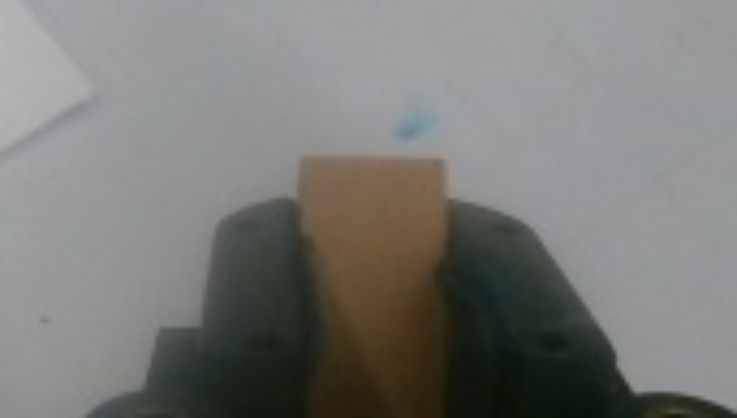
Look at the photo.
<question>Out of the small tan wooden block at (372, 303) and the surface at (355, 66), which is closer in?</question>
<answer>The small tan wooden block at (372, 303).</answer>
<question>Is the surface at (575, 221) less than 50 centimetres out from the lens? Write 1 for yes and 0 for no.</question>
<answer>1</answer>
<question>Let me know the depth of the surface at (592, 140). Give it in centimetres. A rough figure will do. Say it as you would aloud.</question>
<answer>Twenty-four centimetres.</answer>
